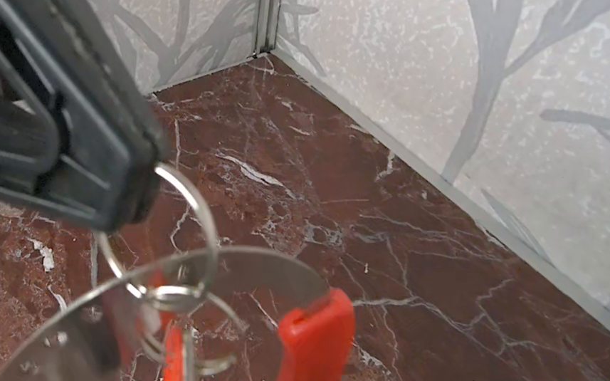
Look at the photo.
Query: Compute the depth difference, pixel 454,142 minus pixel 567,18.
[1] 77 mm
[2] 152 mm
Result: [2]
Query: Depth to pixel 510,237, please.
[1] 70 mm
[2] 655 mm
[3] 147 mm
[4] 310 mm
Result: [2]
Query: In this picture, how far from the camera is pixel 272,161?
[1] 4510 mm
[2] 2381 mm
[3] 1257 mm
[4] 663 mm
Result: [4]
Query: is the camera less than 1200 mm away from pixel 267,133
[1] No
[2] Yes
Result: [2]
Query: Say the depth of pixel 258,100.
[1] 751 mm
[2] 1239 mm
Result: [1]
